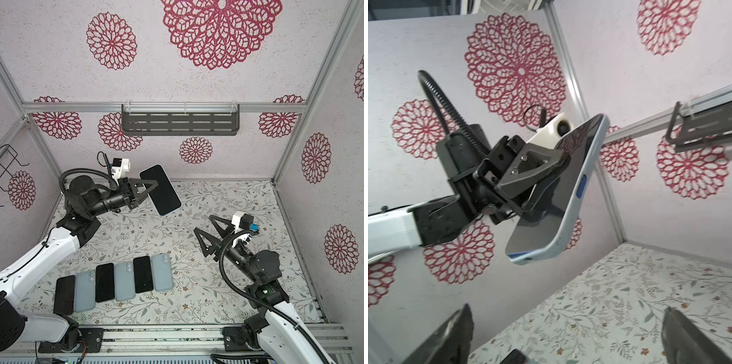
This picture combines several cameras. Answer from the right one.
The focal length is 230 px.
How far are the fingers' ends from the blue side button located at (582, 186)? 0.091m
